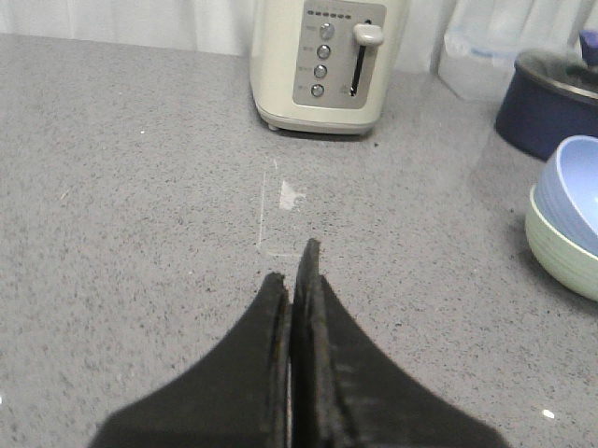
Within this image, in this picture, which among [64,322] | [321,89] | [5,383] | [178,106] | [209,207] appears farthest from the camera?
[178,106]

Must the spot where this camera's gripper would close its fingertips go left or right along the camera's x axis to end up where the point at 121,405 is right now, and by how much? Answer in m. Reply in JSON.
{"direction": "left", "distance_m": 0.097}

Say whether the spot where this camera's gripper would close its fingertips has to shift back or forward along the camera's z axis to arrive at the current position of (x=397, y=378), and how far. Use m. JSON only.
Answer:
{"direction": "back", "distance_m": 0.047}

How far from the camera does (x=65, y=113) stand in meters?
0.51

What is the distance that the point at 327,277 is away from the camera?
1.158 ft

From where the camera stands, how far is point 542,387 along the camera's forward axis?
0.978ft

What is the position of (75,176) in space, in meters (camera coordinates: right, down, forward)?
(-0.200, -0.025, 0.414)

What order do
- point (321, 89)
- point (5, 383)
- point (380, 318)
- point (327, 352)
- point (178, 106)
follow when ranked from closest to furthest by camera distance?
point (327, 352), point (5, 383), point (380, 318), point (321, 89), point (178, 106)

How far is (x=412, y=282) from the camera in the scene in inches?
14.24

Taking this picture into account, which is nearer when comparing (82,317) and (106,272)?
(82,317)

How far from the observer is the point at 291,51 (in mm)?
466

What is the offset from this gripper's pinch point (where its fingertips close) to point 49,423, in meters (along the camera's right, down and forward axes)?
(-0.128, 0.080, 0.124)

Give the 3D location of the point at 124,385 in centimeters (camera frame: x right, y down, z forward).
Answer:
(-9.8, 10.2, 26.2)

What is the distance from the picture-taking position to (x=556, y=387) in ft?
0.98

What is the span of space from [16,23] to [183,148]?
0.39 metres

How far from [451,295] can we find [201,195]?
229 mm

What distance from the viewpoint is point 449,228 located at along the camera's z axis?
42.7cm

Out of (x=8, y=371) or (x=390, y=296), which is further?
(x=390, y=296)

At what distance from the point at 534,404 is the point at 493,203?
22.9 cm

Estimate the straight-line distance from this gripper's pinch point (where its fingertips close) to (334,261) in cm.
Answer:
25.4

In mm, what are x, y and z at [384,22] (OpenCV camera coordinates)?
(84, -180, 457)

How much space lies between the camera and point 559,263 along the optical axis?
351mm

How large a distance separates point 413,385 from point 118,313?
0.895 feet

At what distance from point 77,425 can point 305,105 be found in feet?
1.19

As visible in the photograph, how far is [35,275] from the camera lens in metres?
0.32

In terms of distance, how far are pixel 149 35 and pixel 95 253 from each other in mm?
460
